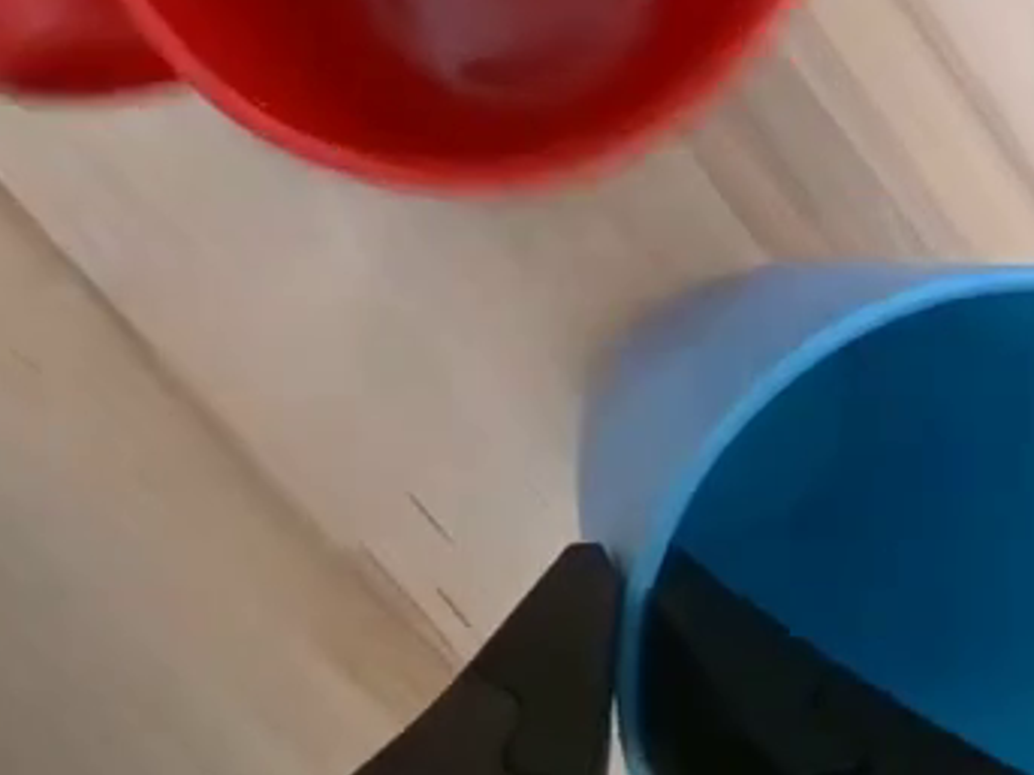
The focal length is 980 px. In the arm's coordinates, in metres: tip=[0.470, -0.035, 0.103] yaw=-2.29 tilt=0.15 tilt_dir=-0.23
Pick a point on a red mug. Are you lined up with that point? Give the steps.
Red mug: at (459, 25)
Spot straight below the gripper: (628, 396)
Error right in the picture ~ -0.035 m
Error up in the picture ~ 0.075 m
Picture right, in the arm's axes = (cos(yaw), sin(yaw)) = (cos(-2.29), sin(-2.29)) = (-0.659, -0.752)
Picture up, in the arm's axes = (-sin(yaw), cos(yaw)) = (0.752, -0.659)
Move = error right * picture right + error up * picture up = -0.035 * (-0.659, -0.752) + 0.075 * (0.752, -0.659) = (0.079, -0.023) m
New position = tip + move = (0.470, -0.035) + (0.079, -0.023) = (0.549, -0.058) m
Length of the move = sqrt(0.079**2 + (-0.023)**2) = 0.082 m
Lined up (within 0.02 m)? 0.082 >= 0.02, so no
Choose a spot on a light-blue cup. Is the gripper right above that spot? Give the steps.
Light-blue cup: at (981, 462)
Spot straight below the gripper: (628, 396)
Error right in the picture ~ 0.055 m
Error up in the picture ~ 0.001 m
Picture right, in the arm's axes = (cos(yaw), sin(yaw)) = (cos(-2.29), sin(-2.29)) = (-0.659, -0.752)
Picture up, in the arm's axes = (-sin(yaw), cos(yaw)) = (0.752, -0.659)
Move = error right * picture right + error up * picture up = 0.055 * (-0.659, -0.752) + 0.001 * (0.752, -0.659) = (-0.035, -0.042) m
New position = tip + move = (0.470, -0.035) + (-0.035, -0.042) = (0.435, -0.077) m
Length of the move = sqrt((-0.035)**2 + (-0.042)**2) = 0.055 m
Lined up (within 0.02 m)? 0.055 >= 0.02, so no
